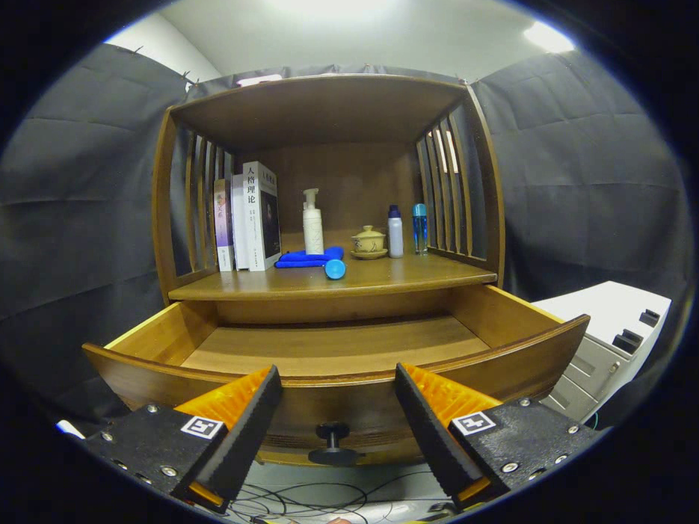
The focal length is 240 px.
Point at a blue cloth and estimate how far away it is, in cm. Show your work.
Pixel: (294, 259)
Endpoints: (275, 263), (343, 254)
Span in pixels = √((343 - 275)² + (263 - 254)²) = 69 px
Actual span ≈ 15.4 cm
Distance = focal length · actual span / span in pixels = 240 · 15.4 / 69 = 53.6 cm
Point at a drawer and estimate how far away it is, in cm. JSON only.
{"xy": [481, 338], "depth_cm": 31.7}
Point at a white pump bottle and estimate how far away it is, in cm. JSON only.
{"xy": [312, 212], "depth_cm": 54.9}
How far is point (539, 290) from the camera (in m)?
0.83
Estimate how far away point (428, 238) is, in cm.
61.5
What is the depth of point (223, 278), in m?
0.44
